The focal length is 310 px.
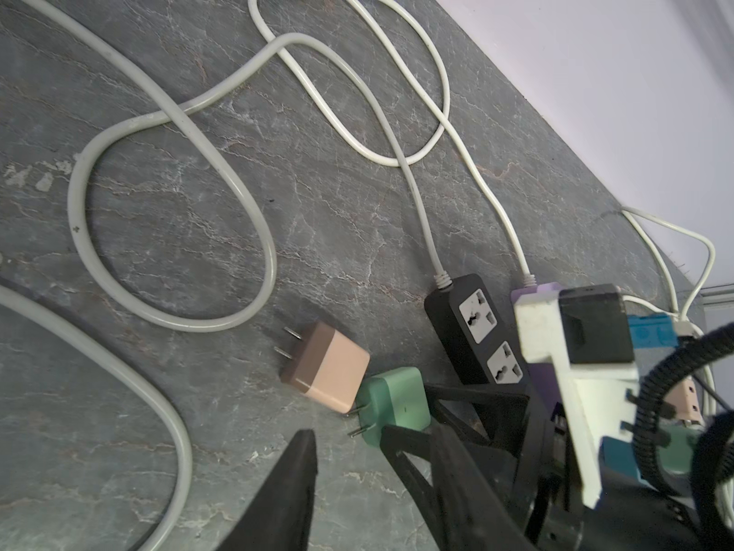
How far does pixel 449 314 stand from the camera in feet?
0.851

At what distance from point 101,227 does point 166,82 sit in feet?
0.345

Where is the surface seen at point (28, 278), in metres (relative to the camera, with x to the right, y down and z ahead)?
(-0.173, 0.001, 0.159)

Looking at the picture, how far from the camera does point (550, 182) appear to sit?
441 millimetres

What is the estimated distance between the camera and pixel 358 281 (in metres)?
0.252

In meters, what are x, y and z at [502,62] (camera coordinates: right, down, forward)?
(0.196, -0.289, 0.444)

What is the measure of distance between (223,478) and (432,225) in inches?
9.81

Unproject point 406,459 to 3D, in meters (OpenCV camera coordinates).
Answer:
(0.024, 0.105, 0.191)

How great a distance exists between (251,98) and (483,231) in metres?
0.256

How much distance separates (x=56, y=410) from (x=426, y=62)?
424mm

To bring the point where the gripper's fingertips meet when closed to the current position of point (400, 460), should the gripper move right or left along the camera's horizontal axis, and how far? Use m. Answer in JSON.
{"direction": "right", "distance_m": 0.021}

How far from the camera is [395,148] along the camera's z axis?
28.9cm

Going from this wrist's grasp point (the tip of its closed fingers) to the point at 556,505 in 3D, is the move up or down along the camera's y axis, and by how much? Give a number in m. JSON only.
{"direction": "down", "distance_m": 0.048}

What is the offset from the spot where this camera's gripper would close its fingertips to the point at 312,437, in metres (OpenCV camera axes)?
(-0.015, -0.006, -0.005)

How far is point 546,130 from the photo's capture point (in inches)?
18.50

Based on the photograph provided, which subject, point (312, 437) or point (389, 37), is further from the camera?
point (389, 37)

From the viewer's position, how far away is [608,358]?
0.450 feet

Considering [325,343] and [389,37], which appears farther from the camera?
[389,37]

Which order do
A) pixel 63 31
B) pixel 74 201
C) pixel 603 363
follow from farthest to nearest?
pixel 63 31, pixel 74 201, pixel 603 363

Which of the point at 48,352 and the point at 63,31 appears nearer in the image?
the point at 48,352

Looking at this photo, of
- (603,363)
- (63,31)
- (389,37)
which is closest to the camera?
(603,363)

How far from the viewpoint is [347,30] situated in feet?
1.006

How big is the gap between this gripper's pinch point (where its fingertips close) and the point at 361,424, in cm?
13.7

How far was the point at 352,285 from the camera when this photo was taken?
0.815 feet

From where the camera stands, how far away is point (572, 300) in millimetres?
143

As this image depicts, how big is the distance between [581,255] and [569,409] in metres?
0.372

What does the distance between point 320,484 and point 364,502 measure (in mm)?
35
